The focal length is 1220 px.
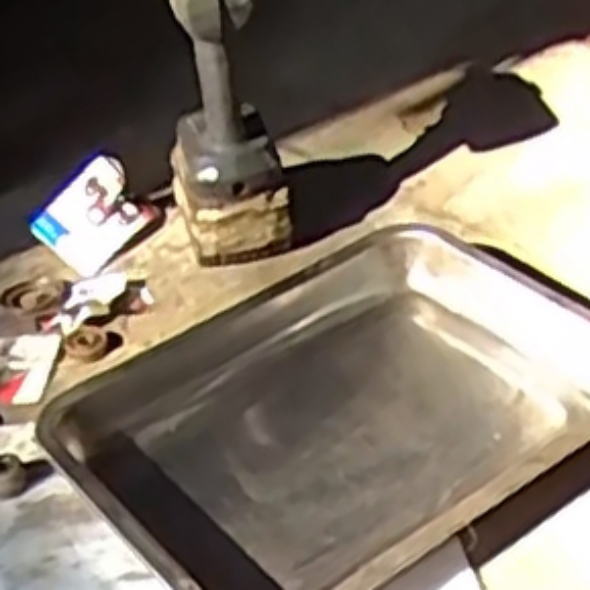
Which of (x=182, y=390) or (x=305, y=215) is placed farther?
(x=305, y=215)

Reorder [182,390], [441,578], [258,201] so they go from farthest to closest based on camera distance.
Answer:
[258,201] > [182,390] > [441,578]

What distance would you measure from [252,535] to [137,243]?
340 mm

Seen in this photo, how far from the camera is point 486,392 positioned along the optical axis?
83.0 cm

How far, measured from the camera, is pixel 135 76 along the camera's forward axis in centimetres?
139.5

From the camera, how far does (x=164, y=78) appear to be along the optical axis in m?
1.46

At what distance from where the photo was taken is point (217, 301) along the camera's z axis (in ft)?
3.15

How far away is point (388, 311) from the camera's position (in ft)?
3.00

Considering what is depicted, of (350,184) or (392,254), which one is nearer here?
(392,254)

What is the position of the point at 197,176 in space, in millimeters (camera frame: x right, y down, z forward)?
(-75, -90, 928)

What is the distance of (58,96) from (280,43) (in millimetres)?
234

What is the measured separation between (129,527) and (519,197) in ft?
1.57

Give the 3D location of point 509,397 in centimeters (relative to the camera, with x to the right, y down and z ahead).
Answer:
(14.3, 6.8, 82.5)

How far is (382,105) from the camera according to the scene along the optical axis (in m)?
1.16

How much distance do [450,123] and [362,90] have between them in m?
0.09

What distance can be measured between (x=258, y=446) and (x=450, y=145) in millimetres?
384

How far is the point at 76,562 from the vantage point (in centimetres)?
74.7

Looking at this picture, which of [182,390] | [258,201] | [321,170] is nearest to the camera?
[182,390]

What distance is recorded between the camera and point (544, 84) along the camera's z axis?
1175 mm

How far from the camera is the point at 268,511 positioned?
765 mm

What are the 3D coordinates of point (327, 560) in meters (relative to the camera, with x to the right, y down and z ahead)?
(0.019, 0.157, 0.732)

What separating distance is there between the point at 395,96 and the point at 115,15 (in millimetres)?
375

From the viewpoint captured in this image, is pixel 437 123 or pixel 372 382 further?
pixel 437 123
